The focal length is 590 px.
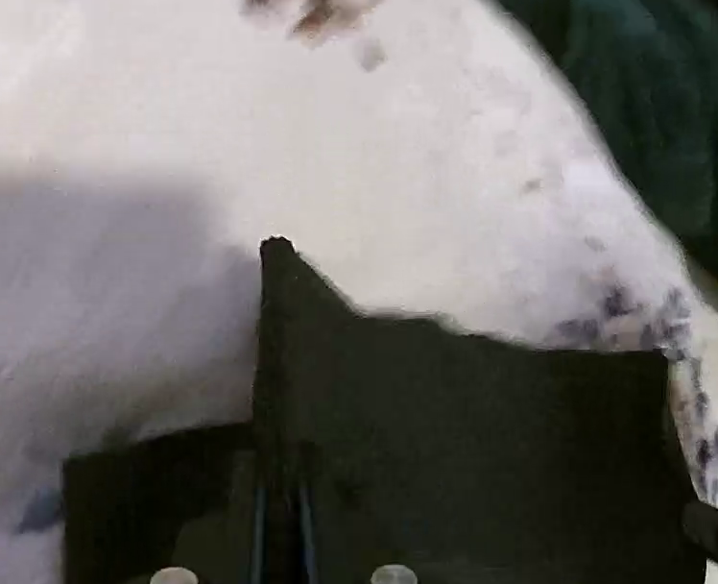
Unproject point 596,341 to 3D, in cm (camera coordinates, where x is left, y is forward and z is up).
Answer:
(-11.4, 26.5, -2.2)

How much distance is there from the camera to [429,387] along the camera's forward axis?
0.604 feet

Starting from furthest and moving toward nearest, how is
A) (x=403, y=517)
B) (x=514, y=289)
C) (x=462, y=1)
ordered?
(x=462, y=1) > (x=514, y=289) > (x=403, y=517)

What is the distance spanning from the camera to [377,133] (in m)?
0.21

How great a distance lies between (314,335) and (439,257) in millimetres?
68

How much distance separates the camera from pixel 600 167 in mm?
329

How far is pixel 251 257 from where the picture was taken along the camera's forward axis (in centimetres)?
16.0

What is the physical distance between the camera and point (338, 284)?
0.18 metres

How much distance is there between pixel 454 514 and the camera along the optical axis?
17.3 centimetres

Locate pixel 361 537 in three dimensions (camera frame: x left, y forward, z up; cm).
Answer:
(-0.1, 9.1, -4.0)

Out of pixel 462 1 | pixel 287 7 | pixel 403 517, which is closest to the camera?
pixel 403 517

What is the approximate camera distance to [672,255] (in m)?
0.36

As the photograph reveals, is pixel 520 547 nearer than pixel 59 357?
No

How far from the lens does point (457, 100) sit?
25.2 centimetres

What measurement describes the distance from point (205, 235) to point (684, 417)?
0.30 m

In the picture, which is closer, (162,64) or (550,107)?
(162,64)

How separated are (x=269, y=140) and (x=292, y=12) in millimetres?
66

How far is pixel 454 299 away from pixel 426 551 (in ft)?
0.29

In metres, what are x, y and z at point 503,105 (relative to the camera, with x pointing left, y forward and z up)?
(-0.073, 0.276, 0.092)

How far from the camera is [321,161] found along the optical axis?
0.618 feet

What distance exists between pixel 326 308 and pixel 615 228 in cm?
22.1

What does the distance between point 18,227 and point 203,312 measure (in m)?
0.05

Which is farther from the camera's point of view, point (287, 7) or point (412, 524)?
point (287, 7)
